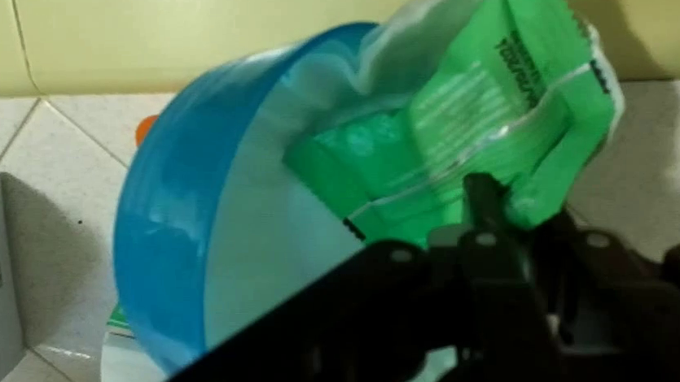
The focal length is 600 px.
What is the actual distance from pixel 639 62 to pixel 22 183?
0.241 metres

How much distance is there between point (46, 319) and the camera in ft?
0.929

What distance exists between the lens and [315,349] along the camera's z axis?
0.096 m

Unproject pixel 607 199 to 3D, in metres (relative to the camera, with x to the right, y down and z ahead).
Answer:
(0.096, 0.003, 0.206)

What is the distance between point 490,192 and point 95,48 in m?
0.156

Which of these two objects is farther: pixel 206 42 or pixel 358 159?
pixel 206 42

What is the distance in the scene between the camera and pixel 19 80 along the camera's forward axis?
0.237 meters

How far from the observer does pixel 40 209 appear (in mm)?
262

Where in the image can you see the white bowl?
(265,257)

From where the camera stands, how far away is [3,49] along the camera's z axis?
0.233 metres

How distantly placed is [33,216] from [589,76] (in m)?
0.228

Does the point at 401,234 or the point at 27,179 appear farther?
the point at 27,179

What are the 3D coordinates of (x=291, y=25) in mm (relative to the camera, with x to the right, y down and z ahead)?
(-17, -57, 205)

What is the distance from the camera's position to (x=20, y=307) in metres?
0.284

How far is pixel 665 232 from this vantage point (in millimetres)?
206

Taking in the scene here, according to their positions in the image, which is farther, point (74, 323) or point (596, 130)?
point (74, 323)

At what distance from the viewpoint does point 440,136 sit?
0.529 feet

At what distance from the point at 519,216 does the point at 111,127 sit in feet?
0.549
